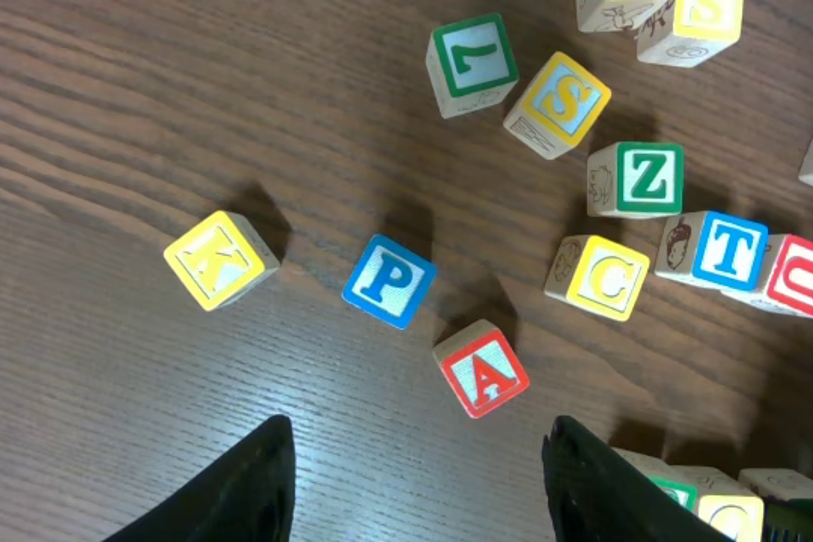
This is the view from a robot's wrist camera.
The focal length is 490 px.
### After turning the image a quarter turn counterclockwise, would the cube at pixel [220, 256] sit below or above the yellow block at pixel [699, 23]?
below

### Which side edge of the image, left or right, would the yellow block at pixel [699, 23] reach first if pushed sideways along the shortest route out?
right

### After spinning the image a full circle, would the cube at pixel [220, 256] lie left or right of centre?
left

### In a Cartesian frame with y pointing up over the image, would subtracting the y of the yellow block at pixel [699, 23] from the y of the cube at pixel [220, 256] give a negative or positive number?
negative

